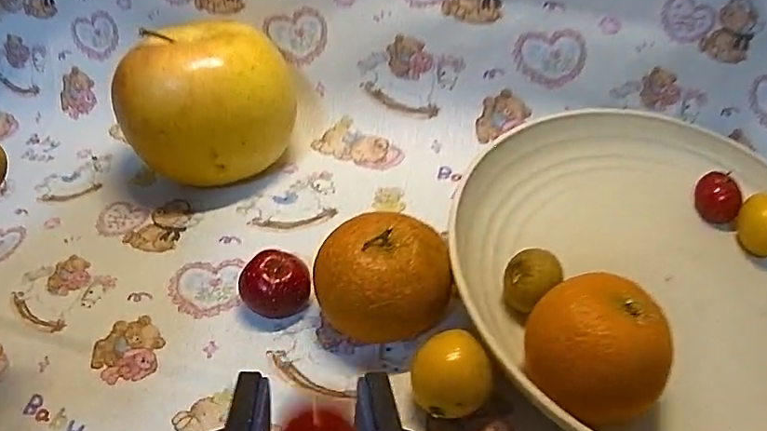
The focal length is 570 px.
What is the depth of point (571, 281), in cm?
16.7
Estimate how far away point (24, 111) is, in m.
0.361
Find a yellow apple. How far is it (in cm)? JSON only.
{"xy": [200, 94], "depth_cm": 23.8}
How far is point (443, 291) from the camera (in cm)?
19.2
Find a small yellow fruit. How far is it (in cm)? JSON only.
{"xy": [449, 371], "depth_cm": 17.1}
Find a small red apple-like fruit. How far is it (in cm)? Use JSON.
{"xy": [273, 279], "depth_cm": 21.3}
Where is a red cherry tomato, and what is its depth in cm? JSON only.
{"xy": [718, 195], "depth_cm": 21.9}
